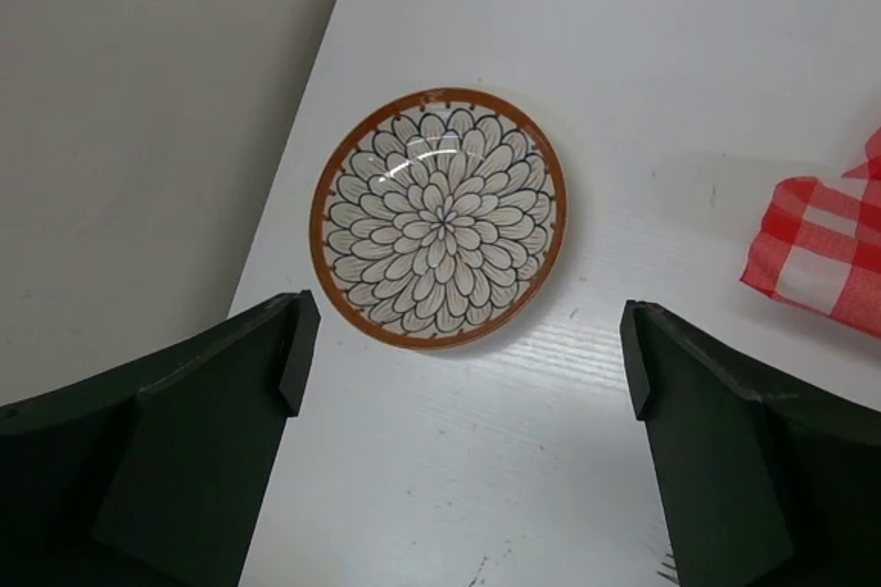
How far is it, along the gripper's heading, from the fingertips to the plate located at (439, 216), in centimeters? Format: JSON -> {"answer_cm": 24.4}
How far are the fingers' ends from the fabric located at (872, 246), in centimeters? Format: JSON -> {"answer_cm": 25.6}
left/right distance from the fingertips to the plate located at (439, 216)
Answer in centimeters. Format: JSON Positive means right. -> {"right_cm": -3.6}
